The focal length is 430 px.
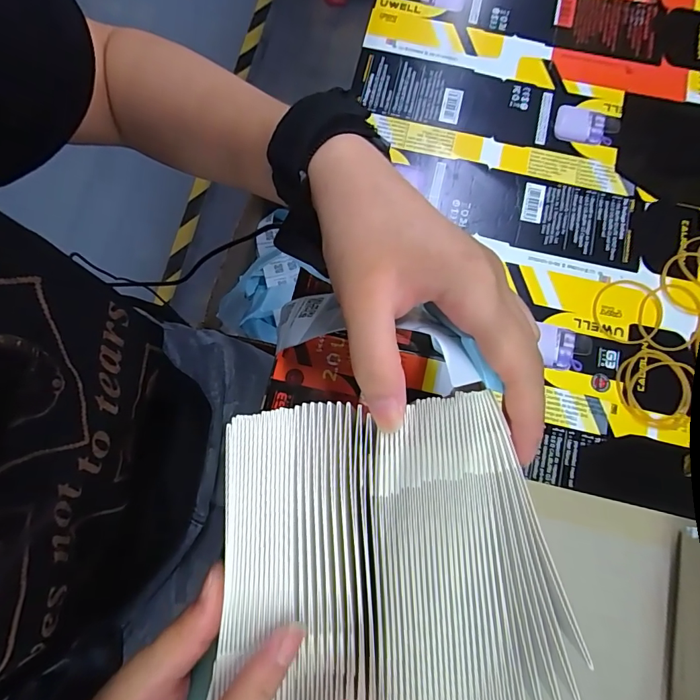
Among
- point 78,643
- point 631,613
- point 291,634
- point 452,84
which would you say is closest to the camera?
point 291,634

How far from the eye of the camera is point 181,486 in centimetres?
35.6

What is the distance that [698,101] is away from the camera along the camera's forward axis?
33.3 cm

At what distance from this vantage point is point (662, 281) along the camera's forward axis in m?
0.300

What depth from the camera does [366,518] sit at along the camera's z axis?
15.9cm

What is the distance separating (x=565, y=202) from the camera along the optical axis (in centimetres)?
31.4

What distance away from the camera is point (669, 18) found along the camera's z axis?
34.9 cm

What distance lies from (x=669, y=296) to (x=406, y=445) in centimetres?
25.1

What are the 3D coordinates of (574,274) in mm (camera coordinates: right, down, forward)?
(158, -53, 305)

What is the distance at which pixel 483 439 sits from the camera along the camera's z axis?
0.164 metres

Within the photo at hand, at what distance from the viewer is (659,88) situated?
1.100ft

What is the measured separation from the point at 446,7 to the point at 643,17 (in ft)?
0.516

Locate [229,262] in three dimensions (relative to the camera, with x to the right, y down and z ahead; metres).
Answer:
(-0.202, -0.147, 0.723)

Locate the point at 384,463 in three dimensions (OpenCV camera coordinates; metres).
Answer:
(0.013, 0.043, 0.164)

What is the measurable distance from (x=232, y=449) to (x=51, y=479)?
120 millimetres

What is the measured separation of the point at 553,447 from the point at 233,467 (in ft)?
0.693

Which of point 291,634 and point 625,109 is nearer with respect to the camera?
point 291,634

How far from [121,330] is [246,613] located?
0.562ft

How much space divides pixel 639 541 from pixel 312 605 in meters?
0.227

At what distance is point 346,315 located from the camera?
0.509 feet

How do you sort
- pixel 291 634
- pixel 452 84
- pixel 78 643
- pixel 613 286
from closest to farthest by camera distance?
pixel 291 634 → pixel 78 643 → pixel 613 286 → pixel 452 84

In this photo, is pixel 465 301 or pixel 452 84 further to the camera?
pixel 452 84

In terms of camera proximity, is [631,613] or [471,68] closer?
[631,613]
